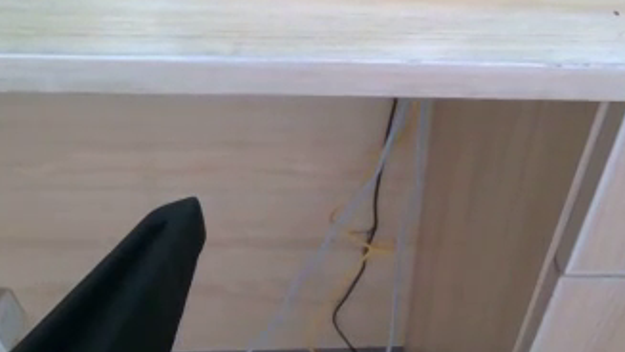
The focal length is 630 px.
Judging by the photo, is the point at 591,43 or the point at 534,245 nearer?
the point at 591,43

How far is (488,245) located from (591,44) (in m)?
0.262

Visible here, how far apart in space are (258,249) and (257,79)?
2.535 feet

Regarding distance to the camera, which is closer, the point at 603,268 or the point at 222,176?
the point at 603,268

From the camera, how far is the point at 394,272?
1.059m

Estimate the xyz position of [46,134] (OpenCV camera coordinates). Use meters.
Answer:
(-0.360, -0.051, 0.921)

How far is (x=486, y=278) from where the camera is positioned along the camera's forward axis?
0.525 m

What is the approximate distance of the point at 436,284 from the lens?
79.0 cm

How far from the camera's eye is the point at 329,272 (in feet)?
3.514

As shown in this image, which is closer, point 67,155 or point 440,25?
point 440,25

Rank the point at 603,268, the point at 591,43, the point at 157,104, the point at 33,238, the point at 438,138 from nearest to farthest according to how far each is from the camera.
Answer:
1. the point at 591,43
2. the point at 603,268
3. the point at 438,138
4. the point at 157,104
5. the point at 33,238

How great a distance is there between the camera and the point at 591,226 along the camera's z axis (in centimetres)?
34.2

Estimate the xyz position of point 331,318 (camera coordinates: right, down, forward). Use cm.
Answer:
(3.4, 27.0, 116.0)

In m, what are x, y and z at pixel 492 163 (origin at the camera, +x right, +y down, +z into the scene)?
(0.150, -0.010, 0.516)

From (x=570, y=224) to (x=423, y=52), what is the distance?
14.6 cm

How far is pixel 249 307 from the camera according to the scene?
115.0 centimetres

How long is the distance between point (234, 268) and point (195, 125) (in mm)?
294

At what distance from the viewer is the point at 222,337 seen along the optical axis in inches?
47.96

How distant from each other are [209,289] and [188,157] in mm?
299

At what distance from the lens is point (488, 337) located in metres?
0.513

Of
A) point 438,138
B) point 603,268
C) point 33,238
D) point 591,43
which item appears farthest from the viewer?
point 33,238

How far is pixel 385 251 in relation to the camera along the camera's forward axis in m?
1.029

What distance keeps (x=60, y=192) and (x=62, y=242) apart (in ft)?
0.365
